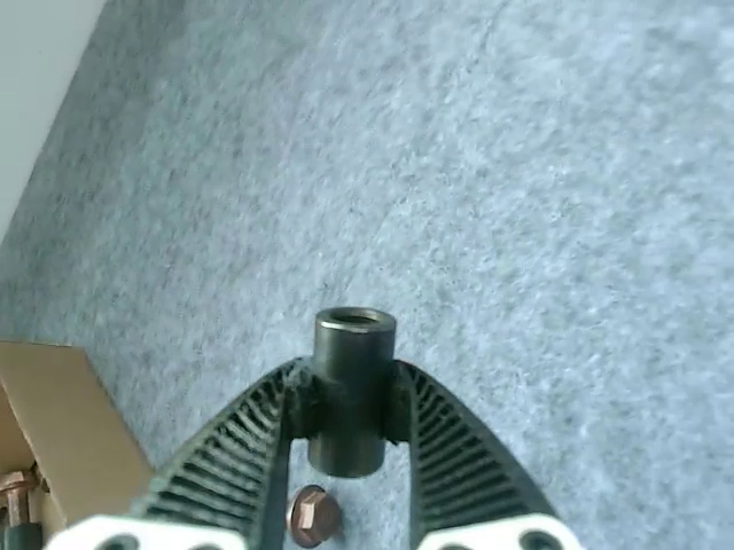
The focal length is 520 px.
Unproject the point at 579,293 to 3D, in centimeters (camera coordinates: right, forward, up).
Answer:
(6.0, 15.6, -0.6)

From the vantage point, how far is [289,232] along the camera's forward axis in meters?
0.226

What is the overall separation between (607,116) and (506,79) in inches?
1.53

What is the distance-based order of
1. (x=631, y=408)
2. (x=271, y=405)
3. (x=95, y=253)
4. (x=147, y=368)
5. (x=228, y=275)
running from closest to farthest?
(x=271, y=405) < (x=631, y=408) < (x=228, y=275) < (x=147, y=368) < (x=95, y=253)

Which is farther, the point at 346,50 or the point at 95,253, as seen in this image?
the point at 95,253

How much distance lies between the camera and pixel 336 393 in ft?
0.365

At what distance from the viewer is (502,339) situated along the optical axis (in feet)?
0.544

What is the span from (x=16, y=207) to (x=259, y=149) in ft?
0.822

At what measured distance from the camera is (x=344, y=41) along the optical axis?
229 mm

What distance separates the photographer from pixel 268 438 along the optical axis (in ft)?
0.311

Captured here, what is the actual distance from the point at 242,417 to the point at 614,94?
144 millimetres

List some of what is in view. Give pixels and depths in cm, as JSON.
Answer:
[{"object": "held sleeve", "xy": [354, 345], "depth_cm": 10.8}]

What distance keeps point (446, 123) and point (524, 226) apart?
52mm

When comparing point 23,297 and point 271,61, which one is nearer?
point 271,61

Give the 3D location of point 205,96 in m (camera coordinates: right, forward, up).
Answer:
(-0.093, 0.278, 0.096)

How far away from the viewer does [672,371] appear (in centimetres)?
14.0

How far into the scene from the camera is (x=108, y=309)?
0.291 meters

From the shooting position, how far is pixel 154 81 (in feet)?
1.013
